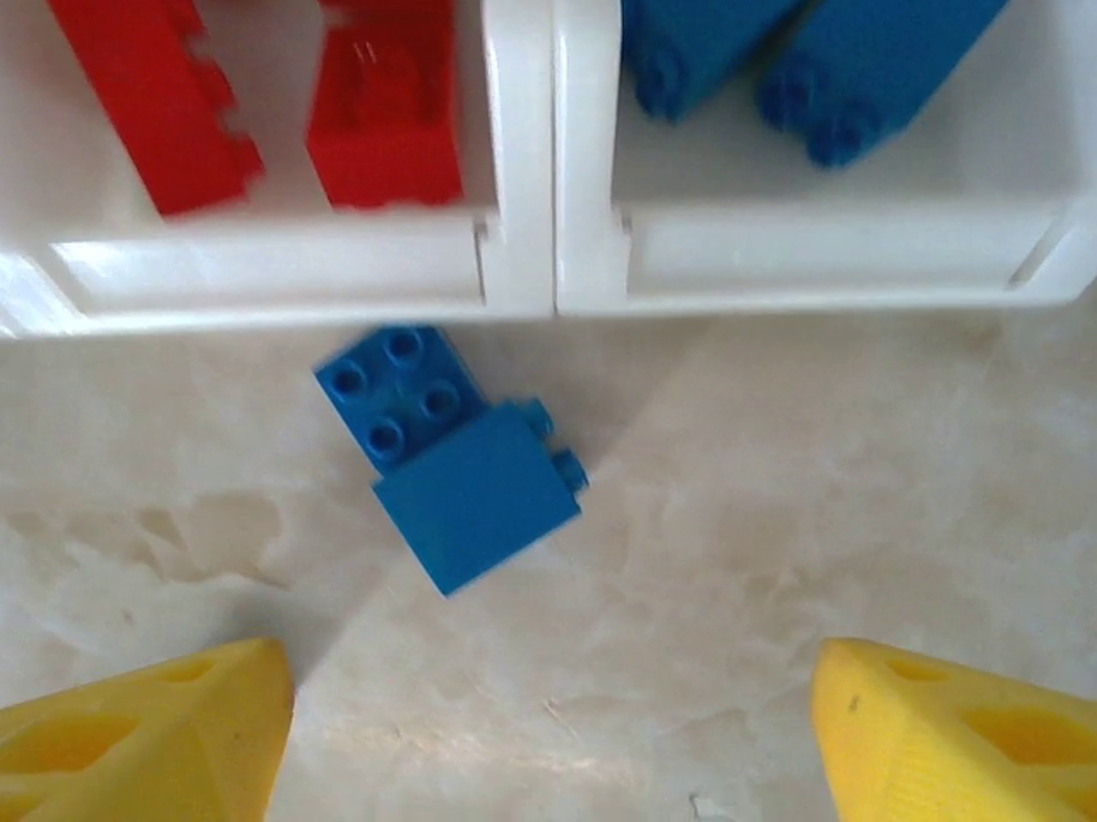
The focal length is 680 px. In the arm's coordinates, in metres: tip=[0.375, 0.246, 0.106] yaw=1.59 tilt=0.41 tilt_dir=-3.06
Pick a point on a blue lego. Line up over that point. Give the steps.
Blue lego: pixel (455, 454)
Where the gripper would land: (559, 532)
Error right in the image ≈ -0.024 m
Error up in the image ≈ 0.025 m
Image right, in the arm's axes = (cos(yaw), sin(yaw)) = (cos(1.59), sin(1.59)) = (-0.019, 1.000)
Image up, in the arm's axes = (-sin(yaw), cos(yaw)) = (-1.000, -0.019)
Move = error right * image right + error up * image up = -0.024 * (-0.019, 1.000) + 0.025 * (-1.000, -0.019) = (-0.025, -0.024) m
New position = tip + move = (0.375, 0.246) + (-0.025, -0.024) = (0.350, 0.222) m
Length of the move = sqrt((-0.025)^2 + (-0.024)^2) = 0.035 m
Lined up to begin with (within 0.02 m)? 0.035 >= 0.02, so no
